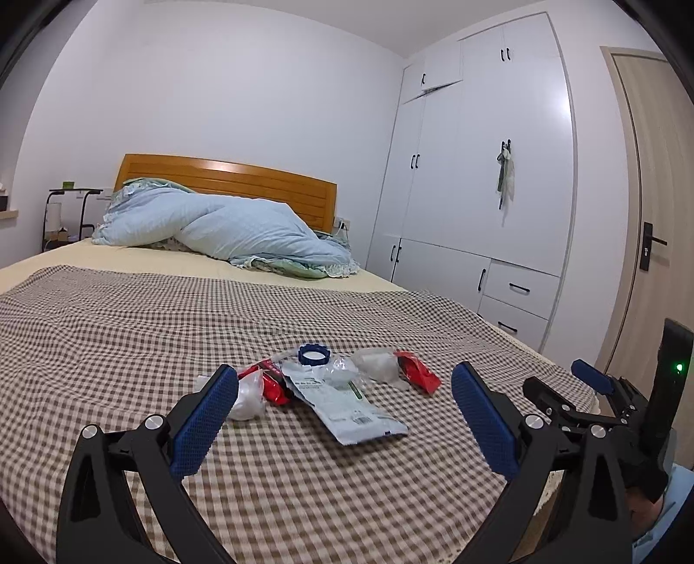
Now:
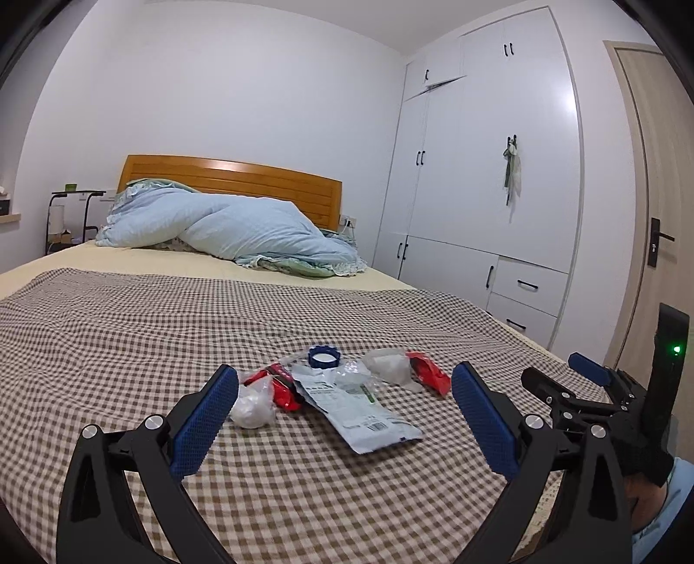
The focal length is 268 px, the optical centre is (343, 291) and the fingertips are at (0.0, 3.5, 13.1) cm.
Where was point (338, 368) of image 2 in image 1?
[327, 366]
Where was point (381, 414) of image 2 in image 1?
[367, 409]
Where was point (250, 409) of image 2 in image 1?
[241, 401]
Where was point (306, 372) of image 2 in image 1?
[296, 369]
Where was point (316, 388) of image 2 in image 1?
[305, 383]
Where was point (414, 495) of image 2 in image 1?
[398, 487]
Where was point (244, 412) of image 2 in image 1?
[235, 404]
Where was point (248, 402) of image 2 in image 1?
[239, 394]
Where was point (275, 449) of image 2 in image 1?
[264, 440]
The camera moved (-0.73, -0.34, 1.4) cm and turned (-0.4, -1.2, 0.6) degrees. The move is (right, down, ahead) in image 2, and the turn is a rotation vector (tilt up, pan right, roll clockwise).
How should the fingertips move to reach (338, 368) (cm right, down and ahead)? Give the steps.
Match in image 1: (327, 366)
Lens distortion: small
Corrected for the turn = (327, 366) rotated by (0.4, 1.2, -0.6) degrees = (333, 364)
Parallax in x = 333 − 338 = -5 px, too small to triangulate
Depth by eye ≈ 36.3 cm
Right of the camera ≈ -0.6 cm
Down from the camera ≈ 10.8 cm
From the fingertips = (right, down, depth) − fingertips = (-0.6, 10.8, 36.3) − (0.0, 3.5, 13.1) = (-0.6, 7.3, 23.2) cm
Between the fingers? no
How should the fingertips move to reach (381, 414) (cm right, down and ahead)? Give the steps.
Match in image 1: (367, 409)
Lens distortion: small
Corrected for the turn = (367, 409) rotated by (0.4, 1.2, -0.6) degrees = (374, 407)
Parallax in x = 374 − 381 = -7 px, too small to triangulate
Depth by eye ≈ 28.2 cm
Right of the camera ≈ 4.4 cm
Down from the camera ≈ 14.1 cm
From the fingertips = (right, down, depth) − fingertips = (4.4, 14.1, 28.2) − (0.0, 3.5, 13.1) = (4.4, 10.6, 15.1) cm
Between the fingers? no
